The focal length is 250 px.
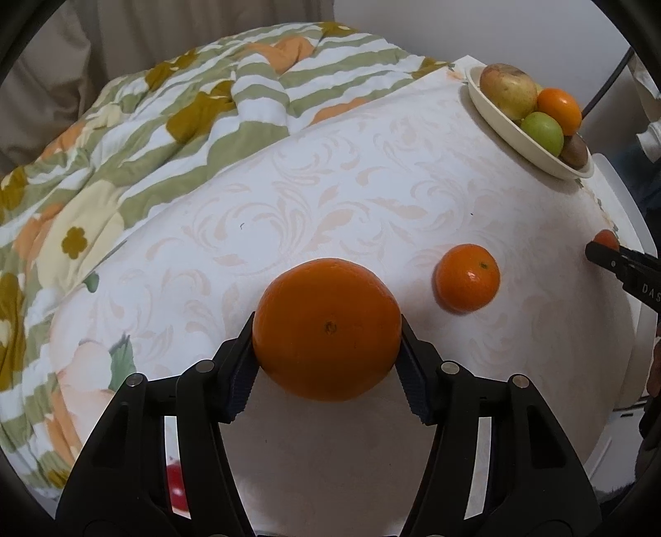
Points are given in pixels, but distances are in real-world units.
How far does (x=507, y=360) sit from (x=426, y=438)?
0.226 feet

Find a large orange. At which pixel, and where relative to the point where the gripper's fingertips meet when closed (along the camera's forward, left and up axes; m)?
[326,328], offset (-0.052, 0.001, 0.011)

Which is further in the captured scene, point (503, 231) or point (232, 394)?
point (503, 231)

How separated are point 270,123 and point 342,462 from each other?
0.43 m

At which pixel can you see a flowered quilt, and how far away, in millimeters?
[123,157], 402 millimeters

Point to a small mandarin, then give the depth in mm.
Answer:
[467, 278], 112 mm

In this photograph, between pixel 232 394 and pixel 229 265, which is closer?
pixel 232 394

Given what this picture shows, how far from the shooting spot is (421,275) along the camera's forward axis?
0.14 metres

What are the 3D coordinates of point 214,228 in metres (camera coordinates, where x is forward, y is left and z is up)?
(0.150, 0.072, 0.015)

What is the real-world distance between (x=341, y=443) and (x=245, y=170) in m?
0.18

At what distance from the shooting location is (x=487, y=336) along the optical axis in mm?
126

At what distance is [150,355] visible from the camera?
4.52 inches

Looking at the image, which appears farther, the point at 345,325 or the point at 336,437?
the point at 336,437

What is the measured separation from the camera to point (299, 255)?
0.473 ft

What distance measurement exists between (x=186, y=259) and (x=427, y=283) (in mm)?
146

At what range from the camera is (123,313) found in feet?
0.40

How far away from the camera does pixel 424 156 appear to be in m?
0.18

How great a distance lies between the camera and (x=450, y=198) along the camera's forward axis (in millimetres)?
165

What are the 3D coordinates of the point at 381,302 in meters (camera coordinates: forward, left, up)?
(0.088, -0.019, -0.018)

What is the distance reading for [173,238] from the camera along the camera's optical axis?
0.15 m
